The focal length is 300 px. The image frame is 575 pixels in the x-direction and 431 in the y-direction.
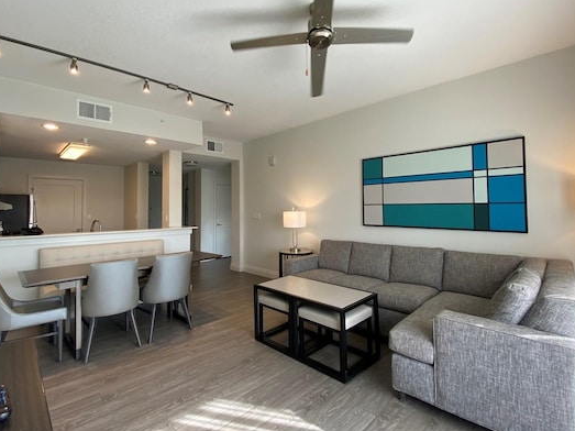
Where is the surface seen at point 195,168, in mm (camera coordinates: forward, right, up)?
(7465, -2355, 1202)

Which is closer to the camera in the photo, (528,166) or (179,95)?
(528,166)

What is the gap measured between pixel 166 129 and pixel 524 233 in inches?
173

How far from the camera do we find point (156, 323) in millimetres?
3516

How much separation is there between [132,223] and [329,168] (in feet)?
15.0

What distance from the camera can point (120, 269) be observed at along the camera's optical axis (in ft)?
8.96

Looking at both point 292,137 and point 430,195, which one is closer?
point 430,195

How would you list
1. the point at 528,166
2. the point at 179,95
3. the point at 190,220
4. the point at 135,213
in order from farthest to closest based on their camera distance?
1. the point at 190,220
2. the point at 135,213
3. the point at 179,95
4. the point at 528,166

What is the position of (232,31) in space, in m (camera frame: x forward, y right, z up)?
(2.23, -0.43, 1.44)

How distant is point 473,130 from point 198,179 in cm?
603

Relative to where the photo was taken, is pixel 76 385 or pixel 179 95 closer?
pixel 76 385

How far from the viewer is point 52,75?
2859mm

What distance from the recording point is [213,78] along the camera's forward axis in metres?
3.03

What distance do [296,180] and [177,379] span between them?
3.37 metres

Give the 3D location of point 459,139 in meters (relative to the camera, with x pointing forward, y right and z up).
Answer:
(3.25, 1.88, 0.85)

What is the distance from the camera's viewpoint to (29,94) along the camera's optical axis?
3035 mm

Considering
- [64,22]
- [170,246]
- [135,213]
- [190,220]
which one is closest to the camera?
[64,22]

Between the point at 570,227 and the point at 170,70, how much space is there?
13.0 feet

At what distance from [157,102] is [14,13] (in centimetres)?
173

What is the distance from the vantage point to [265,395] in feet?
7.21

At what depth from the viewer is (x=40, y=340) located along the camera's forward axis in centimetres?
308

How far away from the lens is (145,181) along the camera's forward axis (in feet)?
20.6

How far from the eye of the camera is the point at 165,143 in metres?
4.40
